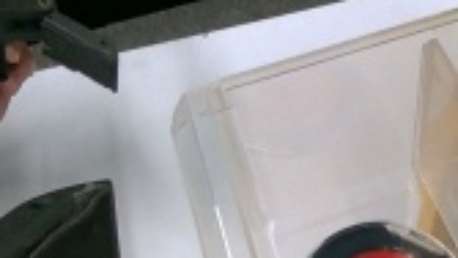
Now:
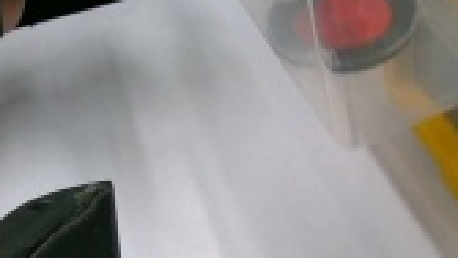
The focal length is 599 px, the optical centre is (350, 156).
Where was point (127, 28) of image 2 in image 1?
[133, 91]
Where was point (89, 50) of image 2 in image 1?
[88, 118]
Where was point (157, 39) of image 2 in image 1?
[166, 113]
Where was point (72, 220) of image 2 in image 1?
on the gripper
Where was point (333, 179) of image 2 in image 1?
out of view
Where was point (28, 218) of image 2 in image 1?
on the gripper
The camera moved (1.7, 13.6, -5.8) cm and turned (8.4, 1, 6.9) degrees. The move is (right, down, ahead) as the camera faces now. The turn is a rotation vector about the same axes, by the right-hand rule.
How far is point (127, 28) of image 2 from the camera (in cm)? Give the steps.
In image 1: (133, 91)
Lens distortion: small
Corrected for the turn = (133, 91) rotated by (-8.4, -1, -6.9) degrees = (121, 206)
Parallax in y = 206 − 28 = 178 px
Pixels from centre = 206 − 156 = 50 px
Depth = (focal length × move down − pixels from centre × move ahead) ÷ parallax = (599 × 13.6 − 50 × (-5.8)) ÷ 178 = (8146.4 − (-290)) ÷ 178 = 8436.4 ÷ 178 = 47.4 cm
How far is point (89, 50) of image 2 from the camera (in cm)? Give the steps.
In image 1: (88, 118)
Lens distortion: small
Corrected for the turn = (88, 118) rotated by (-8.4, -1, -6.9) degrees = (77, 239)
Parallax in y = 239 − 50 = 189 px
Pixels from centre = 239 − 156 = 83 px
Depth = (focal length × move down − pixels from centre × move ahead) ÷ parallax = (599 × 13.6 − 83 × (-5.8)) ÷ 189 = (8146.4 − (-481.4)) ÷ 189 = 8627.8 ÷ 189 = 45.6 cm
